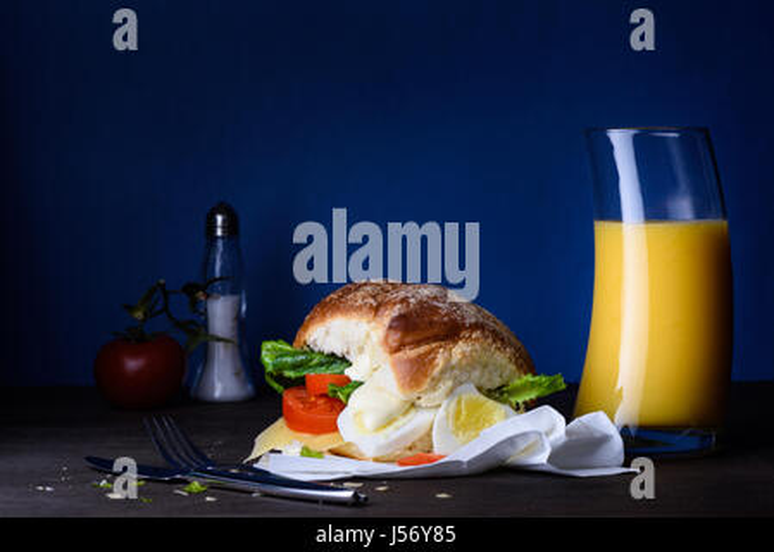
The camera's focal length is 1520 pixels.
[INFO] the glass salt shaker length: 11.3 centimeters
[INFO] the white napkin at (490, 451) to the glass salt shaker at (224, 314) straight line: 26.2 centimeters
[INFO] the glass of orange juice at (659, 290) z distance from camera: 67.9 centimeters
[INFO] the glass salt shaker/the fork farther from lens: the glass salt shaker
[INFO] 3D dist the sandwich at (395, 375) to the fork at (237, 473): 9.1 centimeters
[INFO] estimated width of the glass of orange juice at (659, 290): 6.0 centimeters
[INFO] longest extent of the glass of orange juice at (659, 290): 14.5 centimeters
